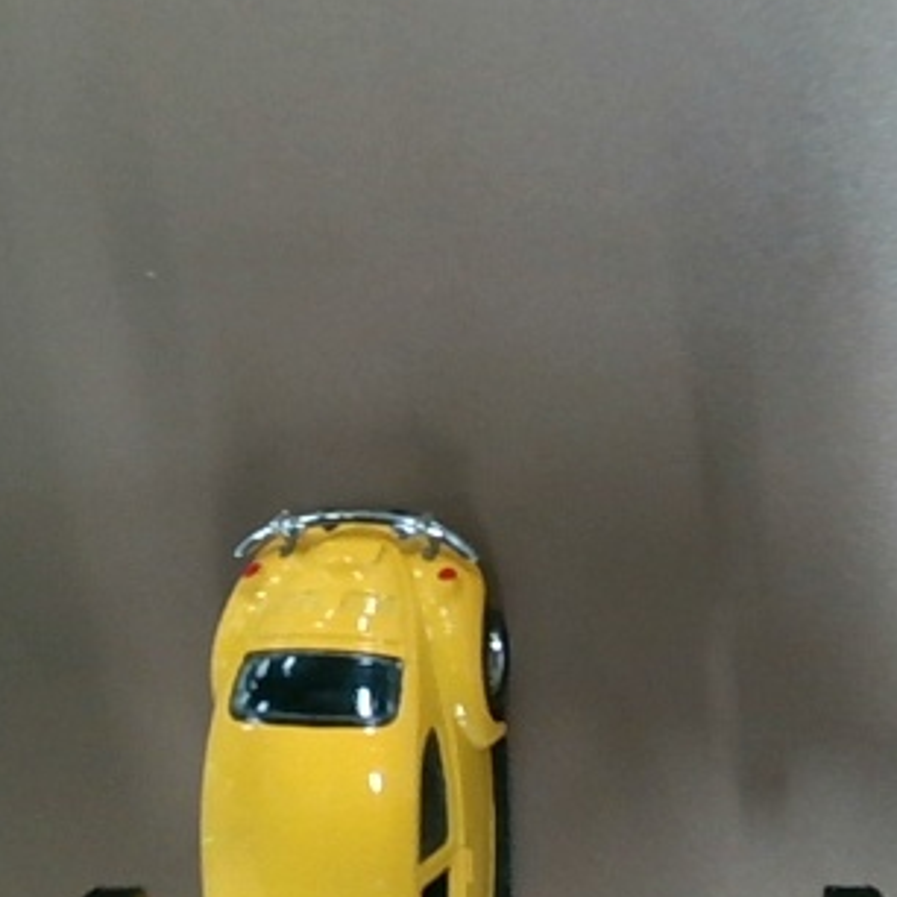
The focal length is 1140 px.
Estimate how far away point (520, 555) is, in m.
0.192
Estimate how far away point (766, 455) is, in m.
0.183
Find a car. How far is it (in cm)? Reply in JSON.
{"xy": [353, 804], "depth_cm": 16.6}
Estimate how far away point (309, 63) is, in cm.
18.5
